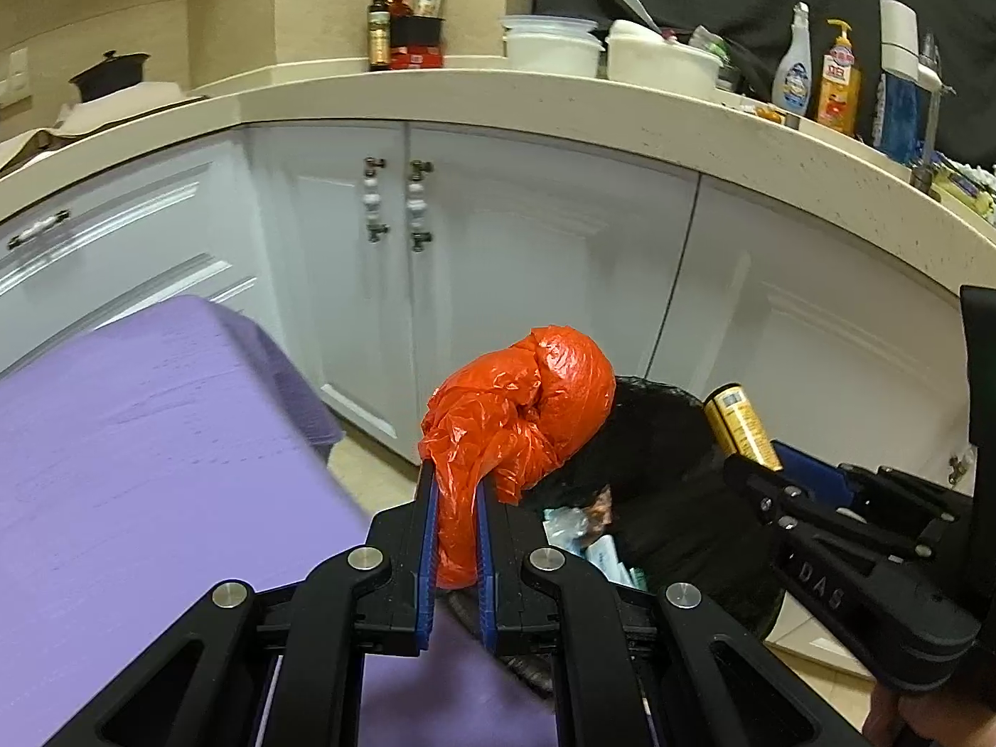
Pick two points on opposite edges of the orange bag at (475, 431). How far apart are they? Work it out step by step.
True size ≈ 4.1 cm
Opposite edges: (432, 396), (537, 480)
Size in the image = √((537 − 432)² + (480 − 396)²) = 134 px
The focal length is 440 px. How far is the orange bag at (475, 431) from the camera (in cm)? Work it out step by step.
Depth = focal length × true size / size in the image = 440 × 4.1 / 134 = 13.5 cm
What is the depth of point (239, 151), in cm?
67.0
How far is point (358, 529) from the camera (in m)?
0.184
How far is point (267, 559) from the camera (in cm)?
16.5
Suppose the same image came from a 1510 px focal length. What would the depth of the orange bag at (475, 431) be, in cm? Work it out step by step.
Depth = focal length × true size / size in the image = 1510 × 4.1 / 134 = 46.2 cm
